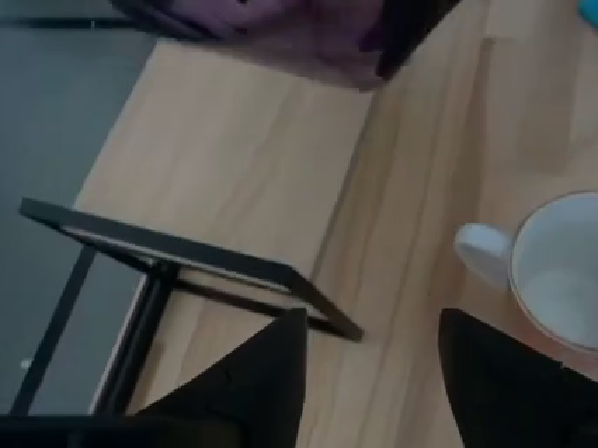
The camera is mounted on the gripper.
Compute the depth of the cup @ (594, 264) in camera coordinates.
It's roughly 24.7 centimetres from the lens.
left or right to line up w/ the cup @ (594, 264)?
For the cup @ (594, 264), it's right.
